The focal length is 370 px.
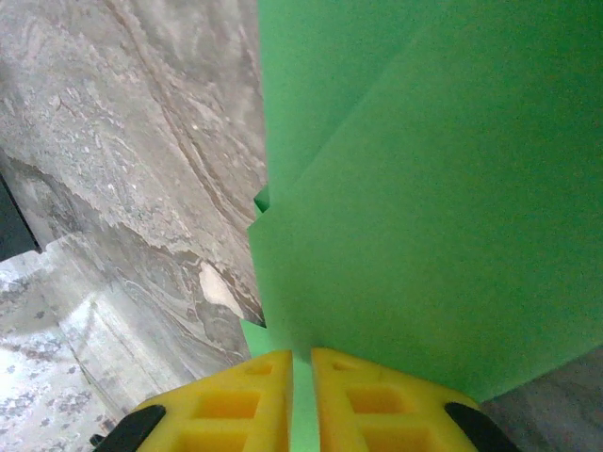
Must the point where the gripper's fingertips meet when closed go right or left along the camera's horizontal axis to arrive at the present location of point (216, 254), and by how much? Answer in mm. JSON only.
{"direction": "left", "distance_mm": 26}

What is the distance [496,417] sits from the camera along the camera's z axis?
6.4 centimetres

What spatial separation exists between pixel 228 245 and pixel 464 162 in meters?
0.067

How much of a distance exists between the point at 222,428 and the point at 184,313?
0.097m

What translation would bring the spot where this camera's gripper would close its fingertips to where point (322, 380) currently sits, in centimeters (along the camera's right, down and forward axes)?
(0.3, -0.4, -1.8)

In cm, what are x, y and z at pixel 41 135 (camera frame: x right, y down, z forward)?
(-13.0, -4.6, 18.2)

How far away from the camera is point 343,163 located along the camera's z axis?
0.063m

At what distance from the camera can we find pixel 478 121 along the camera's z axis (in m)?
0.047

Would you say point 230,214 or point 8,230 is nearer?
point 230,214

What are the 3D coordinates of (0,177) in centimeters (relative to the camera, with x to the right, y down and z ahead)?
(-26.6, -4.3, 32.1)

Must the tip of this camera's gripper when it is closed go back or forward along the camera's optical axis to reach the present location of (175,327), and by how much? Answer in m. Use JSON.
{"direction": "forward", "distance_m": 0.071}

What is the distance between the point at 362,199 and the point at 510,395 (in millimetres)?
40

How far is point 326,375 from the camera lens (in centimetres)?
7.7

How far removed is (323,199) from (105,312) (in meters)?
0.255

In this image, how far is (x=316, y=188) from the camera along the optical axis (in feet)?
0.228

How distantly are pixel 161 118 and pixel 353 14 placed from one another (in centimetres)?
6.4

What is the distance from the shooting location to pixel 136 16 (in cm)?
8.5

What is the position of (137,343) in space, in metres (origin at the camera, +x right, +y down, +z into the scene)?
(-0.106, 0.075, 0.235)

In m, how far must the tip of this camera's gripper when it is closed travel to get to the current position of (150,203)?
0.076

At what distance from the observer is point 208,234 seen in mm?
106

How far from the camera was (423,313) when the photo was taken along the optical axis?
0.216 ft

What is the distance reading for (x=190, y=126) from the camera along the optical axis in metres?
0.089

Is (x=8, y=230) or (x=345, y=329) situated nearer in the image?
(x=345, y=329)

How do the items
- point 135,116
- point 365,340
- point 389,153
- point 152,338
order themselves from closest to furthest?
point 389,153 → point 365,340 → point 135,116 → point 152,338

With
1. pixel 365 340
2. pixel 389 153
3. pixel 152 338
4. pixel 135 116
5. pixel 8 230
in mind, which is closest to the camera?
pixel 389 153

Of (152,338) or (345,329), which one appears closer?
(345,329)

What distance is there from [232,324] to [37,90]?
13.4 centimetres
